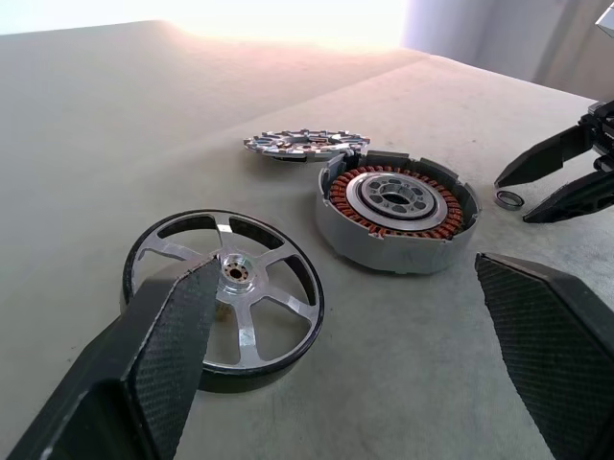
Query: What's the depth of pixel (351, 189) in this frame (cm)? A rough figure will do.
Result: 22 cm
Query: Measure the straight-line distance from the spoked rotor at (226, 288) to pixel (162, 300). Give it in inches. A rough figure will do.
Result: 3 in
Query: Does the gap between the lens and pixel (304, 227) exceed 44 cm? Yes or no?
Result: no
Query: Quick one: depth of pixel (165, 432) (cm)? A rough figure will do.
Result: 7 cm
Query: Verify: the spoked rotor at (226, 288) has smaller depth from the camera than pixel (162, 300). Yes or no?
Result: no
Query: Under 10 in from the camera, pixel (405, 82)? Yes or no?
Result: no
